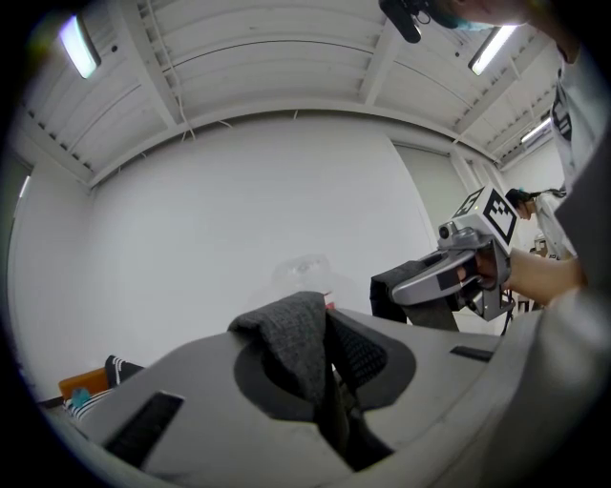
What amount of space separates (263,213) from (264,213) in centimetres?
1.3

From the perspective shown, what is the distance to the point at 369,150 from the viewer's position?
1131 millimetres

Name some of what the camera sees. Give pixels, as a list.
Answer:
- grey strap [298,346]

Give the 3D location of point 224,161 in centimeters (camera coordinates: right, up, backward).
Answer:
(-69.9, 62.0, -94.7)

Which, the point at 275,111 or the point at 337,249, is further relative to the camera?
the point at 275,111

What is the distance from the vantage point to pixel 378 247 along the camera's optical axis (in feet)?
2.933

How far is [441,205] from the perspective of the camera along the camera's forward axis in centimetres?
123.6

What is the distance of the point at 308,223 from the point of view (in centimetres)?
88.3

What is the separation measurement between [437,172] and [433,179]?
24.1cm

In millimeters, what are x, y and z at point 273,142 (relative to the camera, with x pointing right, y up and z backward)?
(-330, 807, -1033)

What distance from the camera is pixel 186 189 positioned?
85.8 cm

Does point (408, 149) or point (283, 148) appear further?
point (408, 149)

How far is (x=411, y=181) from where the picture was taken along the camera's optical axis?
1109mm

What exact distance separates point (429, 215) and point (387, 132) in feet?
3.366

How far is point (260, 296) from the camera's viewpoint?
0.745 metres

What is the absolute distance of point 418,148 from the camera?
4.833ft

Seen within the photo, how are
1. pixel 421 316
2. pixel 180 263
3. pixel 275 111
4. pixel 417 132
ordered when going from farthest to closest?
pixel 417 132 → pixel 275 111 → pixel 180 263 → pixel 421 316

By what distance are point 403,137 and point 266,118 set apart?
1572mm
